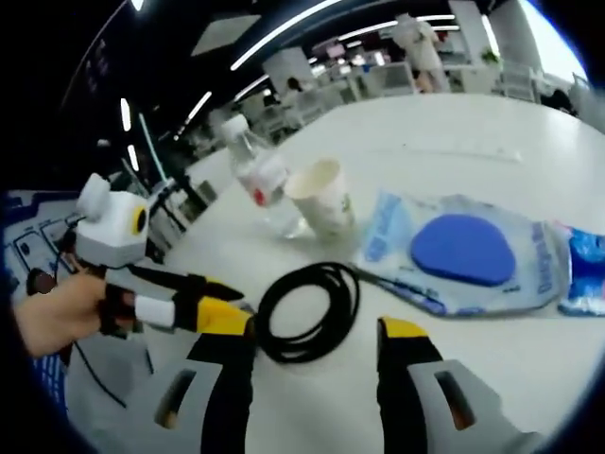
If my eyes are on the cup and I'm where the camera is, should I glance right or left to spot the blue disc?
right
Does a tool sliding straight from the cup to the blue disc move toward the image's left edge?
no
